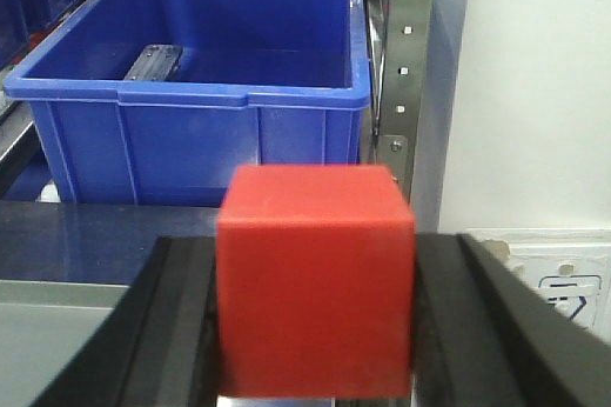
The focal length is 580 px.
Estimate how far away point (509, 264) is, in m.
0.81
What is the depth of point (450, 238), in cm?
11.3
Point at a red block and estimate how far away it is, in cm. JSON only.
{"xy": [316, 253], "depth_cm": 9.1}
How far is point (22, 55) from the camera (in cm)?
95.1
